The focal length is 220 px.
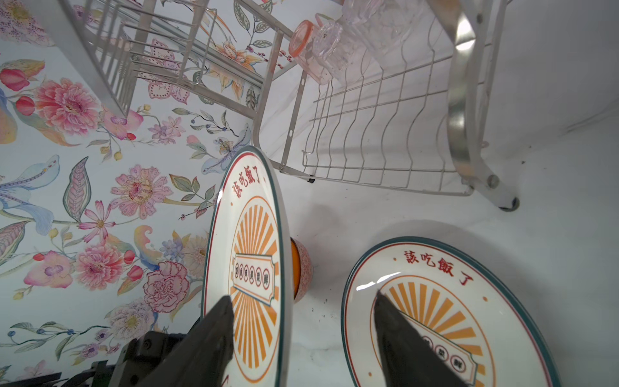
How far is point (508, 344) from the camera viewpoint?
0.178m

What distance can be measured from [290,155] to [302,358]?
0.398m

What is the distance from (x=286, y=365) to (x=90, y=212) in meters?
0.757

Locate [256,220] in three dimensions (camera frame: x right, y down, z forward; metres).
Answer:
(-0.038, 0.030, 0.186)

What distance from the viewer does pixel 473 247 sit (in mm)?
225

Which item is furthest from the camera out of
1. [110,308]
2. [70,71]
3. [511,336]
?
[110,308]

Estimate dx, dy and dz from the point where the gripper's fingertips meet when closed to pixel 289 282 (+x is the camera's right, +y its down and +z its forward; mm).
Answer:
(-5, 0, 25)

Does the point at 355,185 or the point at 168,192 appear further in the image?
the point at 168,192

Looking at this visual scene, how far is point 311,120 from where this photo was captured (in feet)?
1.664

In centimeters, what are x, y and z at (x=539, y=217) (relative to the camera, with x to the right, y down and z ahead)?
(21.2, 2.9, 19.2)

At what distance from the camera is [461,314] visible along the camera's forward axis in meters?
0.210

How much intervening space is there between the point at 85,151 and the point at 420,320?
2.715ft

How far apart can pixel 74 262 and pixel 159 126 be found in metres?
0.415

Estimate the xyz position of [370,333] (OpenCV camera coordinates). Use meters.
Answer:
(0.090, 0.182, 0.279)

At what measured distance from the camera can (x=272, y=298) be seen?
140 mm

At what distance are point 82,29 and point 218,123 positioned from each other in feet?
2.416

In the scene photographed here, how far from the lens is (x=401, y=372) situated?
75 mm

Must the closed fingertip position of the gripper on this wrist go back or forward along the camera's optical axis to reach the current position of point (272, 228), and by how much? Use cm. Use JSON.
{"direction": "forward", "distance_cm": 6.1}

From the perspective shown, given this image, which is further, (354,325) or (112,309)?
(112,309)

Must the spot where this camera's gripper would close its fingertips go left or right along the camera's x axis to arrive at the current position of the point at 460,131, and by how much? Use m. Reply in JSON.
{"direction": "right", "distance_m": 0.099}

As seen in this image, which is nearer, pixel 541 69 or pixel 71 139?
pixel 541 69

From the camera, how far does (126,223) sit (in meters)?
0.649

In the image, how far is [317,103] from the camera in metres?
0.509

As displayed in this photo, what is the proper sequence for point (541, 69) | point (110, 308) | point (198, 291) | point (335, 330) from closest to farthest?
point (541, 69), point (335, 330), point (110, 308), point (198, 291)

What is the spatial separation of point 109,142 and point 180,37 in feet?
1.203

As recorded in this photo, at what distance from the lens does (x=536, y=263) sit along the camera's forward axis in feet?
0.616

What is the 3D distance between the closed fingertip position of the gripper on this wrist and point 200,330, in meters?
0.039
